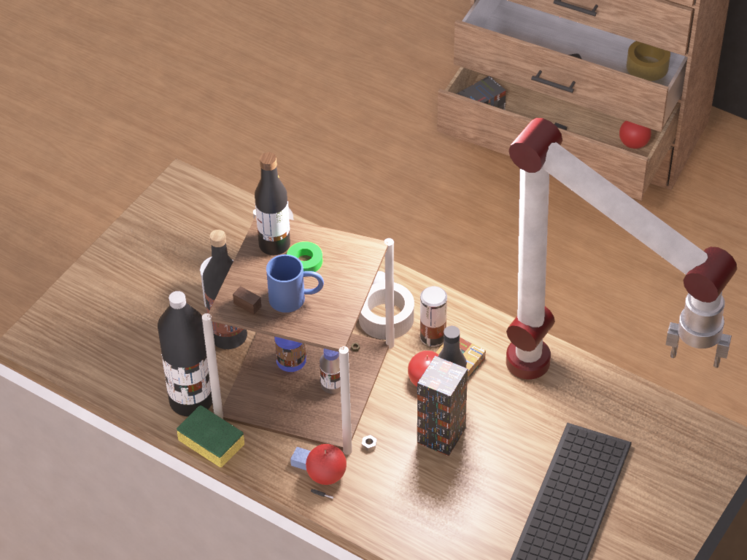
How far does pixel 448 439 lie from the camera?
3.68 meters

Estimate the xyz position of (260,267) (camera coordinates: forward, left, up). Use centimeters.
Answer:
(362.4, 21.1, 2.4)

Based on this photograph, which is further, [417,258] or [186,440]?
[417,258]

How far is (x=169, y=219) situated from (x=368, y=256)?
65.6 centimetres

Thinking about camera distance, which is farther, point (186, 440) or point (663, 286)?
point (663, 286)

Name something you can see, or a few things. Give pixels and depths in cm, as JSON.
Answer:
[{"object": "block", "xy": [299, 458], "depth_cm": 369.4}, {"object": "can", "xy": [432, 316], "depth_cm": 381.5}]

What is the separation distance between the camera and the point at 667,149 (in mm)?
4905

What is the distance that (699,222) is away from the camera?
497.4 cm

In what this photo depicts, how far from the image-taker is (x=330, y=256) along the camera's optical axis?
11.942 feet

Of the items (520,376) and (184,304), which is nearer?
(184,304)

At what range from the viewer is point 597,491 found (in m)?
3.64

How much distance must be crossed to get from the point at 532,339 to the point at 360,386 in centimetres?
35.6

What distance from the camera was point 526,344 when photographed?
12.334ft

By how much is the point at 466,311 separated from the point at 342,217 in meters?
1.11

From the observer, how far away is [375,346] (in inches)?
152.93

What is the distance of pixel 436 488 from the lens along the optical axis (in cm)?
367.0

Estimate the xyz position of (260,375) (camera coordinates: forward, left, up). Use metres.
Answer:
(3.840, 0.224, -0.190)

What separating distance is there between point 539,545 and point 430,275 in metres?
1.41
